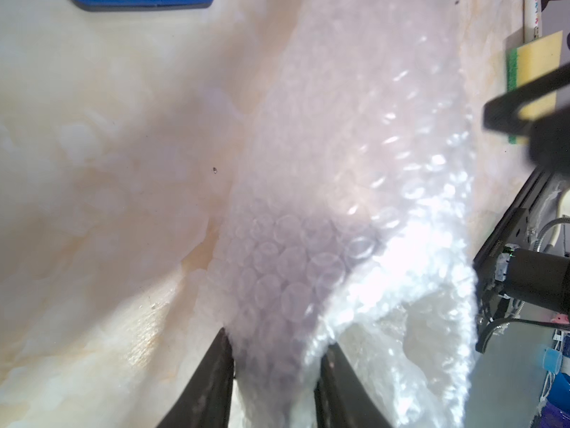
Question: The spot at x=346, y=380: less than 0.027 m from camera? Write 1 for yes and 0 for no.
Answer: 0

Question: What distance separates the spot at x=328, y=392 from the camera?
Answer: 6.9 cm.

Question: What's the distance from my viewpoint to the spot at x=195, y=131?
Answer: 12.0 cm.

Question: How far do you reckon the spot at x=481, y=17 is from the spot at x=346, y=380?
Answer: 37.5 cm.

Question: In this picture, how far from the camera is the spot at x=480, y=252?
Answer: 34.1 cm.

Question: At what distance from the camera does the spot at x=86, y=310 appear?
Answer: 10.3 cm.

